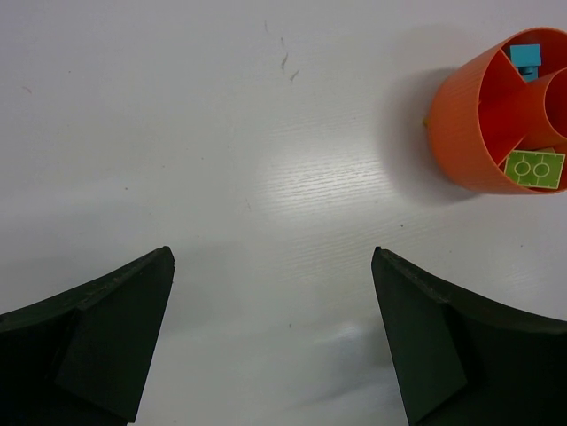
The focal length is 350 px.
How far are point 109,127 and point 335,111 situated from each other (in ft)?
0.74

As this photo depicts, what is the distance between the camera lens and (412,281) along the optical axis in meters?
0.10

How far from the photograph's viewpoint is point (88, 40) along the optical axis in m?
0.32

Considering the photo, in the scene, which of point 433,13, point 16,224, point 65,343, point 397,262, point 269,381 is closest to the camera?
point 65,343

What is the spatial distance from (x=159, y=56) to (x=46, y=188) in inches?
6.41

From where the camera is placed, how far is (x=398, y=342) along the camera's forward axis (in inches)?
4.60

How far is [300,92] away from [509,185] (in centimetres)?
21.8

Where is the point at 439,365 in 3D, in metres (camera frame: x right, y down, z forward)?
(0.038, 0.037, 0.085)

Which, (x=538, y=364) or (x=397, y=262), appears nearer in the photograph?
(x=538, y=364)

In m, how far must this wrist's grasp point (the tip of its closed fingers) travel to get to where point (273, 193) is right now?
0.21

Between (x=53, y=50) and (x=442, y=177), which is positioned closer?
(x=53, y=50)

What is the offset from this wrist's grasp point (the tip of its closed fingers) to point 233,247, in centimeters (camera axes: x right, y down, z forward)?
(-4.7, 1.5, 20.1)

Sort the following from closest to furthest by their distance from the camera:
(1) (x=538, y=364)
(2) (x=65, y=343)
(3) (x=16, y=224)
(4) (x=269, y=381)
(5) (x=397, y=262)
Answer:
(1) (x=538, y=364), (2) (x=65, y=343), (5) (x=397, y=262), (3) (x=16, y=224), (4) (x=269, y=381)

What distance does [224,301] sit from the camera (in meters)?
0.35

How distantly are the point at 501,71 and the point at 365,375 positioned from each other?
332 mm

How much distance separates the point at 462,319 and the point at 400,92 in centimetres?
35.7

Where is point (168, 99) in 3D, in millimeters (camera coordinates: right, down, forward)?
(-115, -110, 336)

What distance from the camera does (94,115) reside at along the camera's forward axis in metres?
0.32

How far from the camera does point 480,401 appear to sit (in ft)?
0.23

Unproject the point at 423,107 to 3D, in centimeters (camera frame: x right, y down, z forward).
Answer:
(15.3, -11.9, 38.9)

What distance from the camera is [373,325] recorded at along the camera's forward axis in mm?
382

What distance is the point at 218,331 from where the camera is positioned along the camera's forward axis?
13.71 inches

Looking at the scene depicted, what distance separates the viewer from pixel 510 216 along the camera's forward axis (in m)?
0.41

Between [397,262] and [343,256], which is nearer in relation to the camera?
[397,262]

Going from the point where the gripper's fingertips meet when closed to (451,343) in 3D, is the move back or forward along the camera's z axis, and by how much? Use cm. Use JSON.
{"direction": "back", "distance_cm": 7.0}

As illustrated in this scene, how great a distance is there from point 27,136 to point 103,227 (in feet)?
0.34

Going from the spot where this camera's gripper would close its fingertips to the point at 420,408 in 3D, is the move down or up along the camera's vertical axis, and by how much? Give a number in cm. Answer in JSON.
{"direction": "down", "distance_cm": 3.7}
